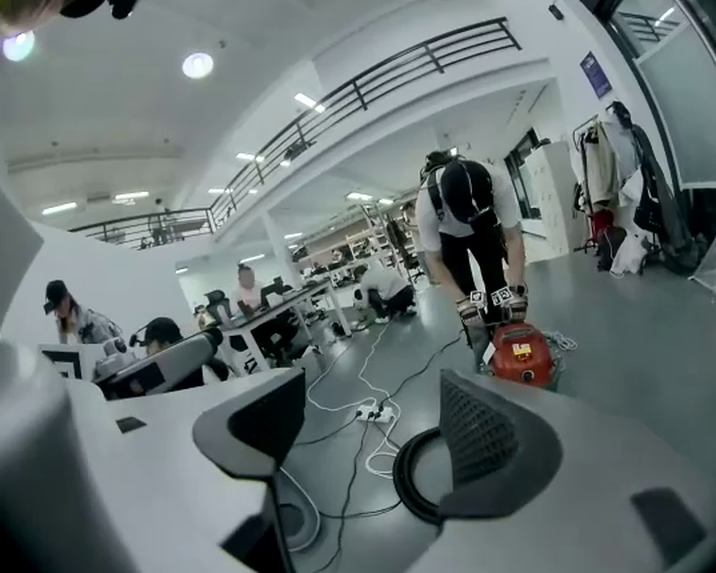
Any idea how far the spot at x=391, y=324 is from the vacuum cleaner at x=519, y=355?
A) 3.29 m B) 1.73 m
B
Along the viewing direction, how far away is the spot at x=520, y=328?
A) 0.16 m B) 0.33 m C) 0.68 m
C
Let me know the depth of the vacuum cleaner at x=519, y=355.
A) 0.18 m B) 0.10 m C) 0.60 m D) 0.33 m
C
